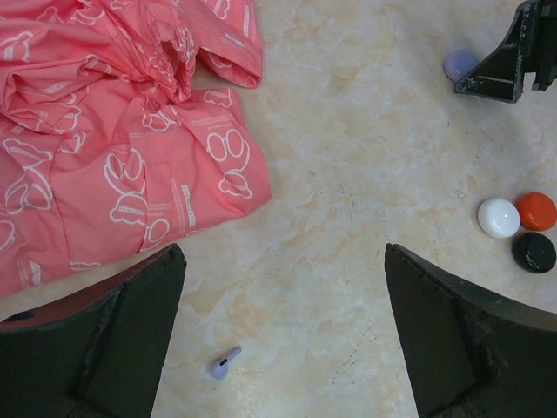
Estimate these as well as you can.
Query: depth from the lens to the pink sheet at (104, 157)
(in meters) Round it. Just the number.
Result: 0.26
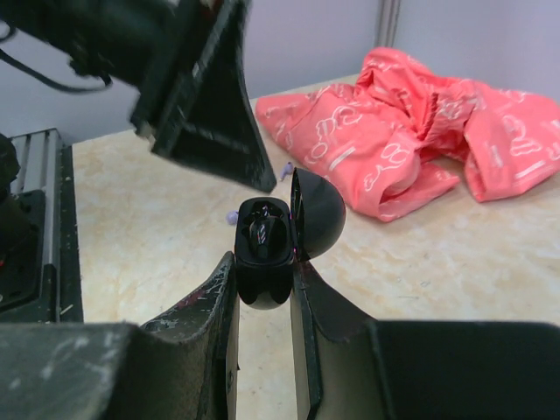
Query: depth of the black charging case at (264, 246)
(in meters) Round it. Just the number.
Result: 0.11
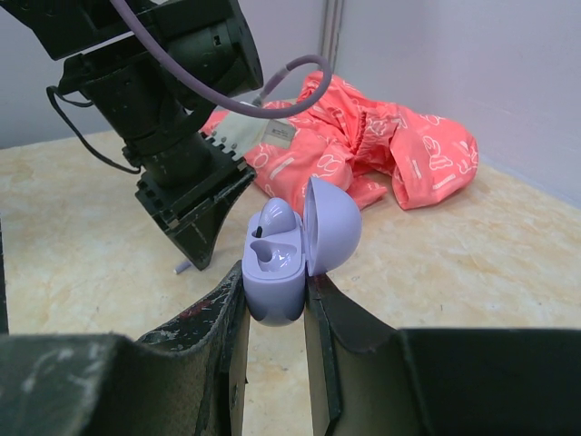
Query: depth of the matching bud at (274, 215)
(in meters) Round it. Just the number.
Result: 0.13
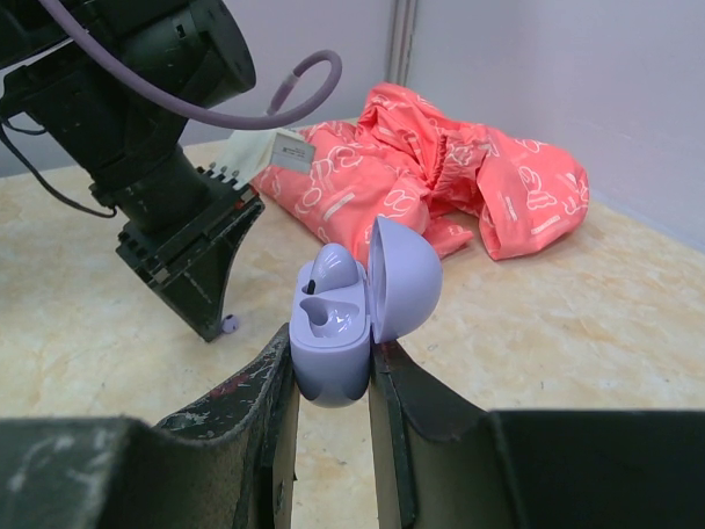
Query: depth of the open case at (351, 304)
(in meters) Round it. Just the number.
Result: 0.12
